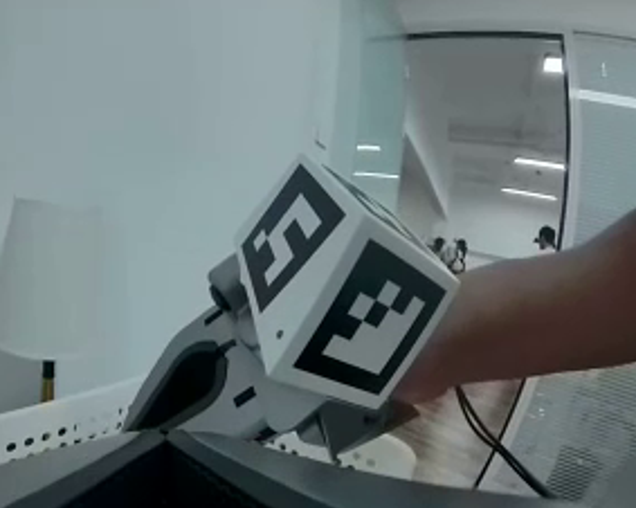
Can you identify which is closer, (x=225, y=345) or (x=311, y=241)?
(x=311, y=241)

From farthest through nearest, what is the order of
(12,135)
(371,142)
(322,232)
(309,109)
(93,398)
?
(371,142) → (309,109) → (12,135) → (93,398) → (322,232)

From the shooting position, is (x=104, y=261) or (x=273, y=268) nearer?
(x=273, y=268)

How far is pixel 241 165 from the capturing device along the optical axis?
83.9cm

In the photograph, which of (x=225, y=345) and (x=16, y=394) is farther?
(x=16, y=394)

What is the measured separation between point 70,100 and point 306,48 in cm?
86.1

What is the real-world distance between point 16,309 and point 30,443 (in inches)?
5.96

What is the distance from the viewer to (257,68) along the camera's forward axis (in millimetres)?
837

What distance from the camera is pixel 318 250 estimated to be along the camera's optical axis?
12.5 centimetres

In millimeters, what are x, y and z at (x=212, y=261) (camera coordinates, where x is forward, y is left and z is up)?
(795, 248, -19)

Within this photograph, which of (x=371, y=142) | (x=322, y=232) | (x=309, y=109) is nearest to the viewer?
(x=322, y=232)

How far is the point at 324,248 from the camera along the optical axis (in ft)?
0.41

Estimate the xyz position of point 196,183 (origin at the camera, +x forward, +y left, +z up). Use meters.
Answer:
(0.700, 0.253, 0.158)

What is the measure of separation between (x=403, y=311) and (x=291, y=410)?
59 millimetres

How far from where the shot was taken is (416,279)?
13.5 cm

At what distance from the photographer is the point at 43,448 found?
19.4cm

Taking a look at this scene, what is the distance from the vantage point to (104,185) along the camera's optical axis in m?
0.48

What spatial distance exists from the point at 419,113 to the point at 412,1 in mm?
1122

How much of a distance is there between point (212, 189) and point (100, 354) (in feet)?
1.45

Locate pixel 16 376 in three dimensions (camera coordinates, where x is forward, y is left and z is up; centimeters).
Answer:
(36.5, 45.0, -20.5)

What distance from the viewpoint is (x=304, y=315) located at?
11.8 centimetres

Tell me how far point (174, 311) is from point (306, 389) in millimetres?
645

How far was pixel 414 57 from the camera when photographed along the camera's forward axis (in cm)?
210.9
